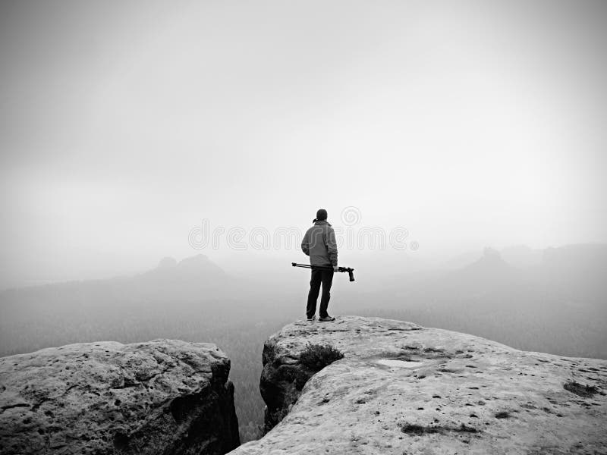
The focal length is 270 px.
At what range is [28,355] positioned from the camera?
26.4 feet

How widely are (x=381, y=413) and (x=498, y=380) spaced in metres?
2.71

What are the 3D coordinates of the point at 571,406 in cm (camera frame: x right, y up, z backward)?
(418, -280, -429)

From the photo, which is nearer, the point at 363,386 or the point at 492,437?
the point at 492,437

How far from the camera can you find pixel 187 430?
25.7 feet

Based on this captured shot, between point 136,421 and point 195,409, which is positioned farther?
point 195,409

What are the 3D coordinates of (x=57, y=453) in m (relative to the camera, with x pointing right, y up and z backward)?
(-5.30, -4.88, -5.92)

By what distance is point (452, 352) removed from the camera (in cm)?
802

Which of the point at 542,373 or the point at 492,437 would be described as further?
the point at 542,373

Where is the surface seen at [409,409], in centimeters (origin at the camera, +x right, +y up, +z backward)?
(173, -299, -450)

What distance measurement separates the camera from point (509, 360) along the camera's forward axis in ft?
21.6

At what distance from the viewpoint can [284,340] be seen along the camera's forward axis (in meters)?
10.0

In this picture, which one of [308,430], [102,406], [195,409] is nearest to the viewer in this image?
[308,430]

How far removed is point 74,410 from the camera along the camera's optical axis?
654 centimetres

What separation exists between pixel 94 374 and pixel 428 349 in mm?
9534

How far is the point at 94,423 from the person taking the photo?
6.51 m

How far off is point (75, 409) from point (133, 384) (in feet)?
4.26

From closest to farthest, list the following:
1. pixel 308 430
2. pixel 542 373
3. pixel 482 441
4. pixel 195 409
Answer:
pixel 482 441 → pixel 308 430 → pixel 542 373 → pixel 195 409

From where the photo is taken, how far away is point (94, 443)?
20.6 feet

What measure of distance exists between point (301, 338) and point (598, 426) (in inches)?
307

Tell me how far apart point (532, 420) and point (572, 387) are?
6.60ft

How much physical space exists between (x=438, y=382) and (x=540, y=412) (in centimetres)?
176

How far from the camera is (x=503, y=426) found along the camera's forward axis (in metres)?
3.79
